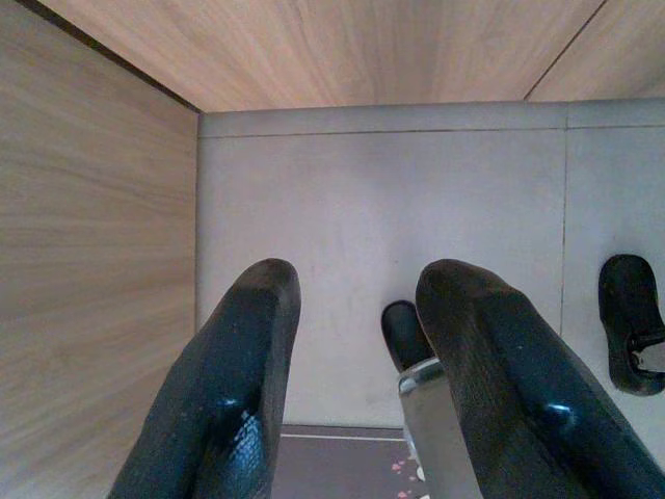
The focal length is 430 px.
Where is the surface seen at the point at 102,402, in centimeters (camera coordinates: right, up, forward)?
(-26.7, -17.8, 47.8)

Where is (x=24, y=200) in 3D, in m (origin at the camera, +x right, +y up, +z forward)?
(-0.279, 0.042, 0.375)

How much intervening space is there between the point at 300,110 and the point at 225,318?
0.66m

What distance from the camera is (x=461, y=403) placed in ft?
0.26

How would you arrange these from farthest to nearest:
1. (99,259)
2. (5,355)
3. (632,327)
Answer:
(632,327), (99,259), (5,355)

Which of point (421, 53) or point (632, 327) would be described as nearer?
point (421, 53)

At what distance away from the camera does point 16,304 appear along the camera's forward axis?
37.0 centimetres

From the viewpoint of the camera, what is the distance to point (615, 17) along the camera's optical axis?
0.38 m

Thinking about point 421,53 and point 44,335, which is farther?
point 421,53

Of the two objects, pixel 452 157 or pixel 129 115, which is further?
pixel 452 157

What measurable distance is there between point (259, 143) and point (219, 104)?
0.09 metres

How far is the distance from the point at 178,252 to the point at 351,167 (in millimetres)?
300

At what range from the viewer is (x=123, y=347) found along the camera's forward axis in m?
0.52

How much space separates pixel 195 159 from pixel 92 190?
244 millimetres

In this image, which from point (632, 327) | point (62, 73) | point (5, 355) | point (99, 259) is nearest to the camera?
point (5, 355)

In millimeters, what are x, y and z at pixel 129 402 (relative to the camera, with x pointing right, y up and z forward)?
(-259, -196, 526)

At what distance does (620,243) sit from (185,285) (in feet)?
2.18

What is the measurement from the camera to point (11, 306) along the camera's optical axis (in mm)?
367

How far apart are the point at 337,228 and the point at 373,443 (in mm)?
352

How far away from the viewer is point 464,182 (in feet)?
2.13

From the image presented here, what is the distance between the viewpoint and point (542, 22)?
1.274 feet

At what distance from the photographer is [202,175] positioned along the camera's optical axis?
70.8 cm

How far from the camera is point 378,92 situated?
58.2cm
